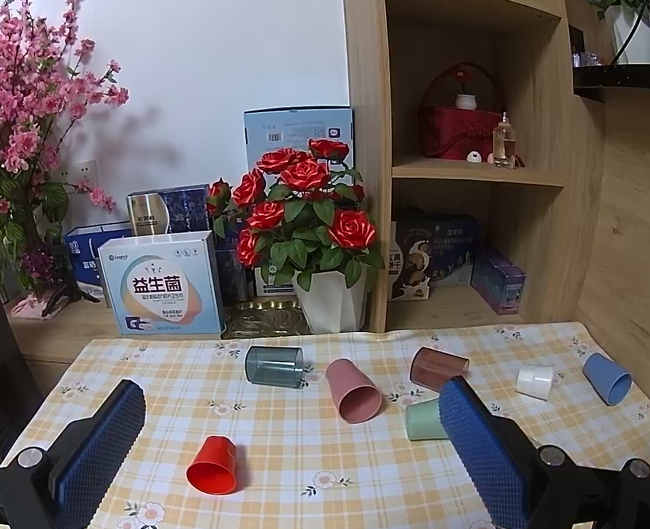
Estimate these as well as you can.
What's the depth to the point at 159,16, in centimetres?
78.3 centimetres
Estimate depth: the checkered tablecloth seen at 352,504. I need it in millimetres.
394 millimetres
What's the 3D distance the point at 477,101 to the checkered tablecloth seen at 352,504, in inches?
38.3 inches
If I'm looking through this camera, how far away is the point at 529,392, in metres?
0.552 metres
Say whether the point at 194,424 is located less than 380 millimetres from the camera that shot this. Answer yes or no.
no
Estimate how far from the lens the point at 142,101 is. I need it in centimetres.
87.7 centimetres
